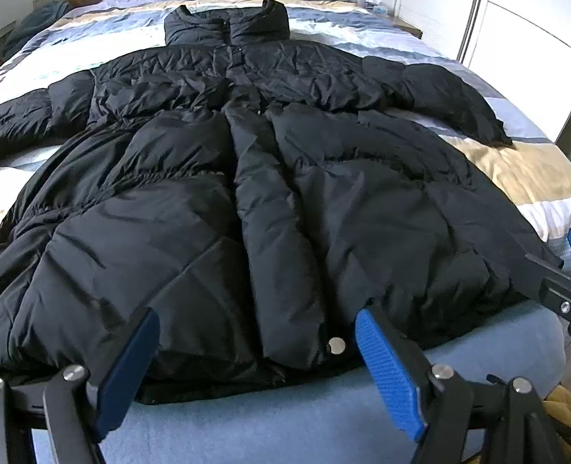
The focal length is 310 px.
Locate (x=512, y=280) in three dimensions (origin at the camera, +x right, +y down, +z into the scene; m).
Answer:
(0.210, 0.044, 0.227)

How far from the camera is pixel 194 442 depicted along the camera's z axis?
15.0 cm

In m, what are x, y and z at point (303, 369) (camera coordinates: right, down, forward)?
(0.012, 0.083, 0.176)

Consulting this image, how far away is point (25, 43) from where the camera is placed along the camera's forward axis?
3.210ft

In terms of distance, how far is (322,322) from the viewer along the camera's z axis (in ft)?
0.59

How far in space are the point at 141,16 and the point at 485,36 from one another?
1722 millimetres

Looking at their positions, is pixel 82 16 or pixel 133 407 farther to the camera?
pixel 82 16

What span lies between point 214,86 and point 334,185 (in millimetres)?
247

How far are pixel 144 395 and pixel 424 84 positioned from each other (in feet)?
1.94

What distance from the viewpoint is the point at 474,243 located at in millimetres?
262

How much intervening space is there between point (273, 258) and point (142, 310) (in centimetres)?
11.5

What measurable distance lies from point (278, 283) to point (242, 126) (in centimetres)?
19.6

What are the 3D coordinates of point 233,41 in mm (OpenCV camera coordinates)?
(-105, -409, 570)

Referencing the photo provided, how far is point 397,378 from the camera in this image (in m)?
0.07

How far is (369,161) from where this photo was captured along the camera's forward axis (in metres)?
0.30

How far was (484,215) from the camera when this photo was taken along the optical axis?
0.920 feet

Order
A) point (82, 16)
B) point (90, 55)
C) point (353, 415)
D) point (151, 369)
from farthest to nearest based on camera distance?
point (82, 16)
point (90, 55)
point (353, 415)
point (151, 369)

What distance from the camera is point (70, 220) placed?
0.731ft

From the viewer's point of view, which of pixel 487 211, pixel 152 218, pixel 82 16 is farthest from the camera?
pixel 82 16

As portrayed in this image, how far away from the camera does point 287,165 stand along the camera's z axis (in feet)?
0.98

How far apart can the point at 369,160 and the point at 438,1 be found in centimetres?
200.3

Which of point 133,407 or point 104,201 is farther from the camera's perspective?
point 104,201

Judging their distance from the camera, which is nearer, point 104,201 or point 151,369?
point 151,369
